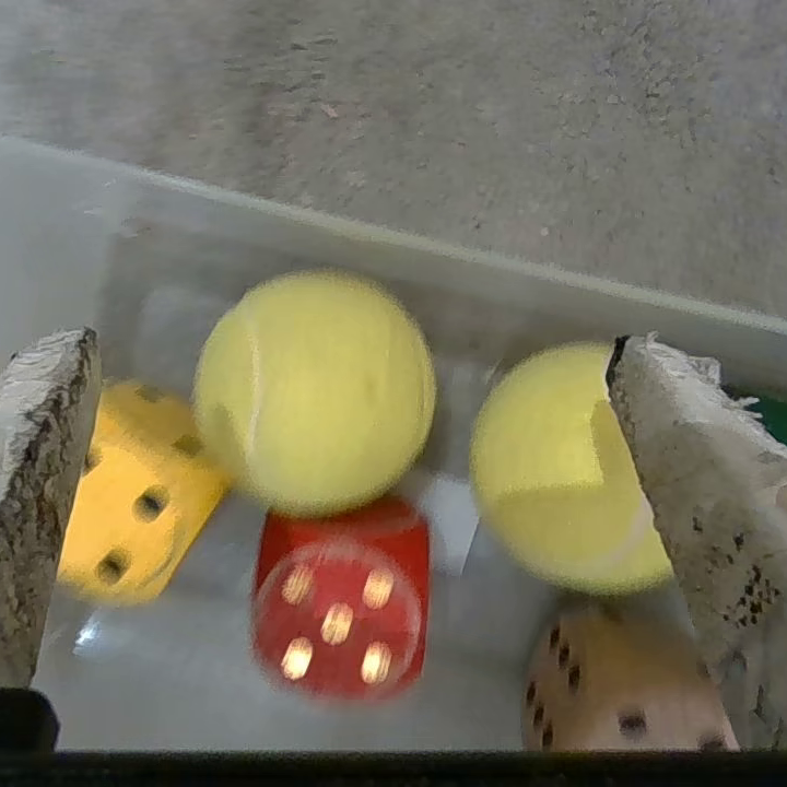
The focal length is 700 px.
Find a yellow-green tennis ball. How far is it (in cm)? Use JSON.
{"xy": [316, 375], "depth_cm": 17.2}
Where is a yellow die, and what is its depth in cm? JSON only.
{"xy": [150, 490], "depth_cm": 18.9}
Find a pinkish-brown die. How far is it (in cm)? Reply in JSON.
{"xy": [622, 690], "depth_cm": 18.6}
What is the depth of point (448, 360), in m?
0.224
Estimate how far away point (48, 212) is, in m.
0.234
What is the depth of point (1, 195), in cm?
23.5
